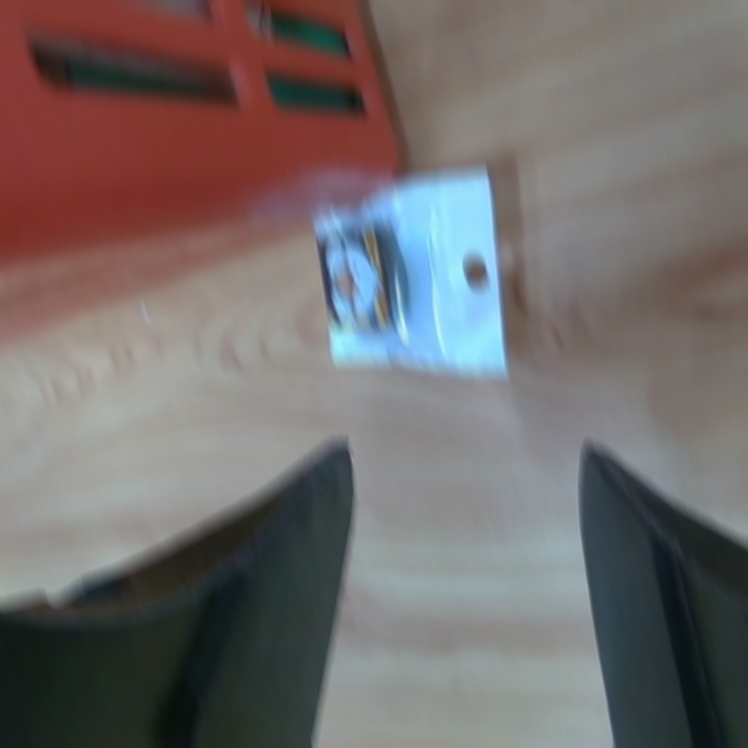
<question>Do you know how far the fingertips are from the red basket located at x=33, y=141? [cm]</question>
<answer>roughly 9.7 cm</answer>
